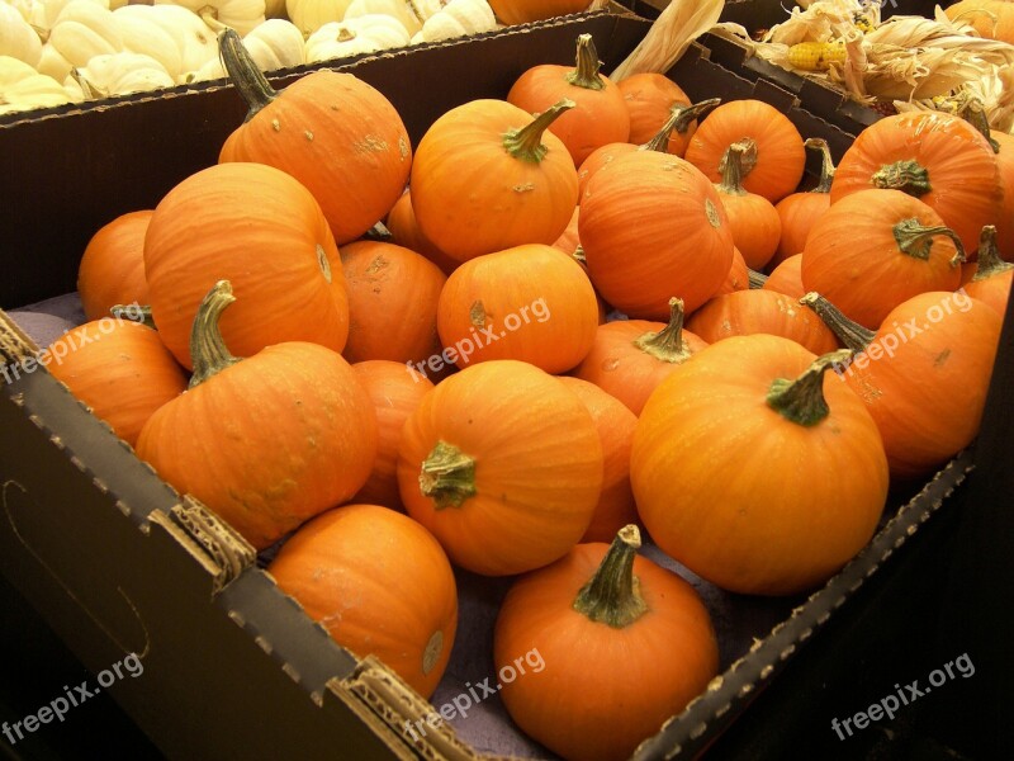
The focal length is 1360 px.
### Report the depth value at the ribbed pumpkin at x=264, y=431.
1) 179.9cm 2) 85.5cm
2) 85.5cm

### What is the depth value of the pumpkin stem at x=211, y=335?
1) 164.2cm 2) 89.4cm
2) 89.4cm

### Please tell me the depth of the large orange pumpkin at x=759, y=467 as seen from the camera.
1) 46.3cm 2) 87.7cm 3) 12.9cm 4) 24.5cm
2) 87.7cm

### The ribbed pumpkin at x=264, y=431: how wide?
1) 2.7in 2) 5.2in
2) 5.2in

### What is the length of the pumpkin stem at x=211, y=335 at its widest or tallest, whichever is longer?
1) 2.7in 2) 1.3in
1) 2.7in

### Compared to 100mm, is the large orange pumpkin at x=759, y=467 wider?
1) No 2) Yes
2) Yes

